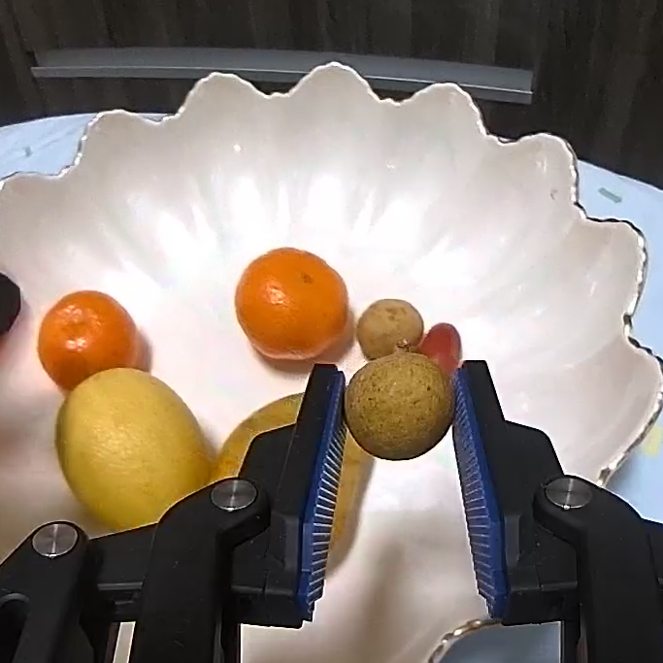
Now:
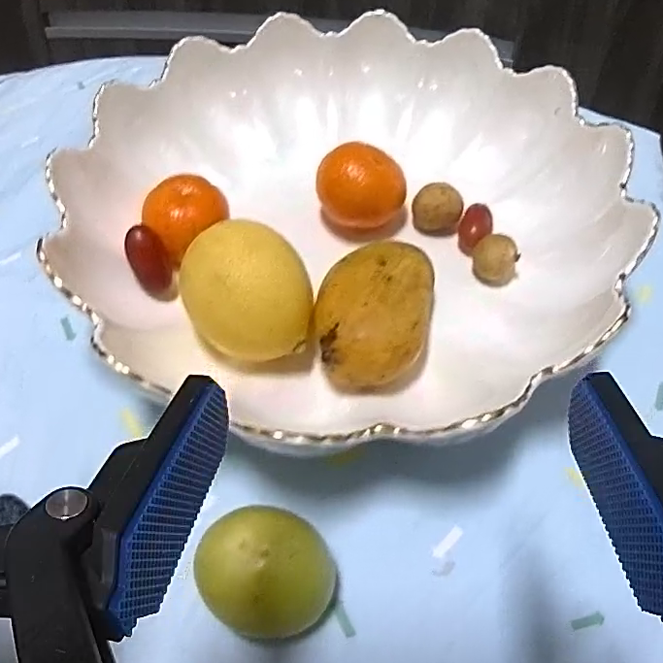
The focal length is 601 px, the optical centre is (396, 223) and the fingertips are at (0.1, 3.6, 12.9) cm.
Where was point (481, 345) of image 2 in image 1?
[424, 526]
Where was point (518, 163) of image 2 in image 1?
[496, 271]
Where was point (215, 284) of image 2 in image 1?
[79, 461]
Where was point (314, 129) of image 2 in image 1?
[258, 218]
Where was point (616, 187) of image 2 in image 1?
[619, 318]
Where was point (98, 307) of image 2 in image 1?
out of view
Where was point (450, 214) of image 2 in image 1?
[403, 342]
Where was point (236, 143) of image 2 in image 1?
[162, 239]
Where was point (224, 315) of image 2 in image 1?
[89, 496]
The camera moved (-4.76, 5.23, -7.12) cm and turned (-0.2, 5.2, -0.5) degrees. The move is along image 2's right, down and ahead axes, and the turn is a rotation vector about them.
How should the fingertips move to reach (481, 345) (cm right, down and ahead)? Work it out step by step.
Same point in image 1: (424, 526)
Lens distortion: too large to triangulate
Depth by eye: about 26.8 cm
Right of the camera = (x - centre x) * depth / focal length = (481 - 396) * 26.8 / 601 = 3.8 cm
Down from the camera = (y - centre y) * depth / focal length = (345 - 223) * 26.8 / 601 = 5.4 cm
From the fingertips = (right, down, depth) - fingertips = (3.8, 5.4, 26.8) - (0.1, 3.6, 12.9) = (3.7, 1.8, 13.9) cm
If I closed now, would that point be between the fingertips? no
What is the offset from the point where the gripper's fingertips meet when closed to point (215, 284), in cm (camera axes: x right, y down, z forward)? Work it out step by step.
Same point in image 1: (79, 461)
Lens distortion: too large to triangulate
Depth by eye: about 22.6 cm
Right of the camera: about -7.1 cm
Down from the camera: about 2.4 cm
From the fingertips = (right, down, depth) - fingertips = (-7.1, 2.4, 22.6) - (0.1, 3.6, 12.9) = (-7.2, -1.2, 9.7) cm
If I closed now, would that point be between the fingertips? no
